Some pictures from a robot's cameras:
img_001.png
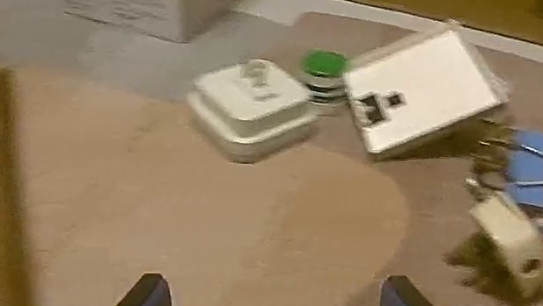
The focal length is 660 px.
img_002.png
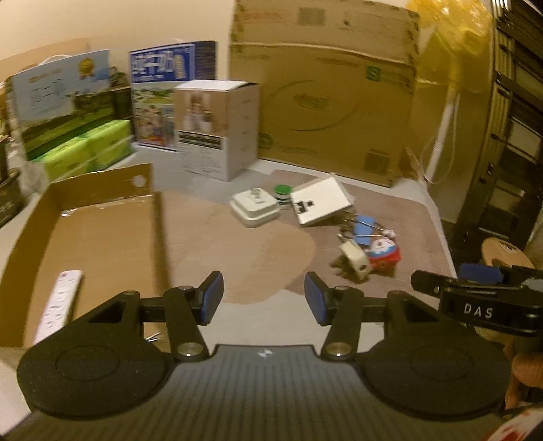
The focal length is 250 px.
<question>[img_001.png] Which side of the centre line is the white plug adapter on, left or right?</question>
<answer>Right.</answer>
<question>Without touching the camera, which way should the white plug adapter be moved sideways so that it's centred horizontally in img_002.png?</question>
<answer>Left.</answer>
